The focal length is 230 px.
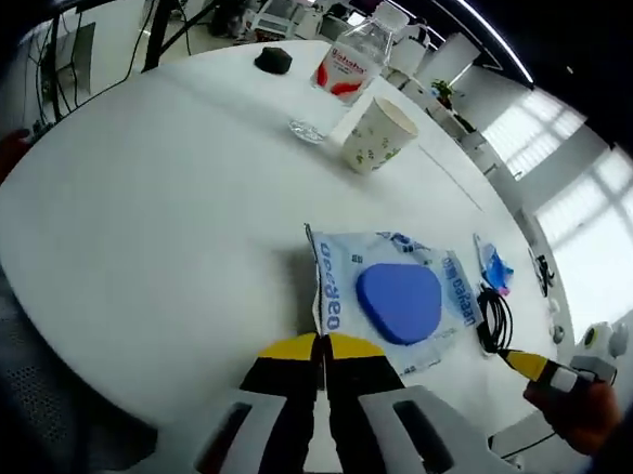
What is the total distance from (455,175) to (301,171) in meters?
0.522

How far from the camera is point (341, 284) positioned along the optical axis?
0.167 meters

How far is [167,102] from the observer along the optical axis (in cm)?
17.3

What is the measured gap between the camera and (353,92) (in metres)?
0.187

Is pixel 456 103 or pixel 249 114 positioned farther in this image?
pixel 456 103

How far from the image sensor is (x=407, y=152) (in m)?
0.399

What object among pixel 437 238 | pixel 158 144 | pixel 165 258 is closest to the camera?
pixel 165 258

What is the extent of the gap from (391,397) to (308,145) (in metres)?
0.244

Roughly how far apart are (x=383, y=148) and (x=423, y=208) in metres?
0.136

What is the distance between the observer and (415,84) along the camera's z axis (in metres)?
2.351

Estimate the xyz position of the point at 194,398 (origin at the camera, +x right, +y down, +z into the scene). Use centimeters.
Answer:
(-6.7, 8.9, 8.9)

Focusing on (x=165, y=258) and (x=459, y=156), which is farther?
(x=459, y=156)

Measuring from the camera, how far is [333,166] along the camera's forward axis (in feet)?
0.807

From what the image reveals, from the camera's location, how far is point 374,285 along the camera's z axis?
175 millimetres

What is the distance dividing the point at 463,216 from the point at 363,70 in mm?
369

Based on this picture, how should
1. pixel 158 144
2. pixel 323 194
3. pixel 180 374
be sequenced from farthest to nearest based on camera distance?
pixel 323 194 → pixel 158 144 → pixel 180 374

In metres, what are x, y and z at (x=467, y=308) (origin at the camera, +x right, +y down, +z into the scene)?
(0.173, 0.084, 0.213)

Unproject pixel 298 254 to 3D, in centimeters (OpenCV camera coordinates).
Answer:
(-1.3, 1.3, 16.9)

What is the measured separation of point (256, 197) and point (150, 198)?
0.084 m

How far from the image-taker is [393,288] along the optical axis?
7.18 inches

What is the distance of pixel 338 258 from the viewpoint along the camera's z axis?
0.580ft

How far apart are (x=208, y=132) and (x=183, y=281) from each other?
5.54 inches

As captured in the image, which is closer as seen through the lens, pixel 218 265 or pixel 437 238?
pixel 218 265
